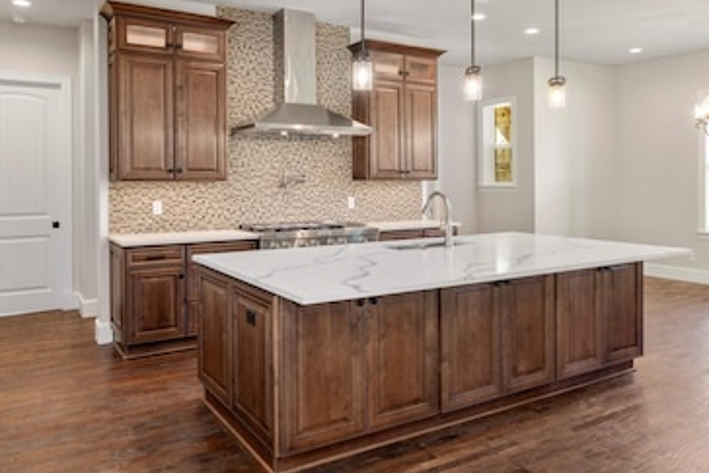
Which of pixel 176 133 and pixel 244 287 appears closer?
pixel 244 287

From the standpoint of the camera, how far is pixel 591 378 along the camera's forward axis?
13.0 feet

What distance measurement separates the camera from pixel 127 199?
5.06 m

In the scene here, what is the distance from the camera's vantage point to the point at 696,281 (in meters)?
7.50

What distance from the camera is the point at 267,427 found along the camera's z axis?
2.81 meters

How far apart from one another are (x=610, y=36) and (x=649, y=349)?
11.8 ft

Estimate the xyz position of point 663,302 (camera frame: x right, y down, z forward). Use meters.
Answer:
(3.28, 0.68, 6.33)

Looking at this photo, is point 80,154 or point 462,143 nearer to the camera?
point 80,154

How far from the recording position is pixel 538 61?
24.9ft

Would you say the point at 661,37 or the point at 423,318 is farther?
the point at 661,37

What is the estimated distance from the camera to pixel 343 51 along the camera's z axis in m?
5.96

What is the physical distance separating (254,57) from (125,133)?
1.43m

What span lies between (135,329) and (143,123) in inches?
64.2

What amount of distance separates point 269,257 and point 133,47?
2.44 m

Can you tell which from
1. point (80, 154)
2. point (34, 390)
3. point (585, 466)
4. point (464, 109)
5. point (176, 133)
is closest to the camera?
point (585, 466)

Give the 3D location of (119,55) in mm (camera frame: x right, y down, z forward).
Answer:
(-1872, -1453, 4639)

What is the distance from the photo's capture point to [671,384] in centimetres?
394

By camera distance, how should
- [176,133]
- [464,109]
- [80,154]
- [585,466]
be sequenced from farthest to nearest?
[464,109]
[80,154]
[176,133]
[585,466]

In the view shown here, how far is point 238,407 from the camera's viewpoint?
313 centimetres

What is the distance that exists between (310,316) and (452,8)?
3855 mm

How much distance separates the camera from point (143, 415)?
3528 millimetres

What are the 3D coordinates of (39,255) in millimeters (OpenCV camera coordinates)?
(-3202, 180, 6121)

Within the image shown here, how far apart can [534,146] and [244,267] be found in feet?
18.4
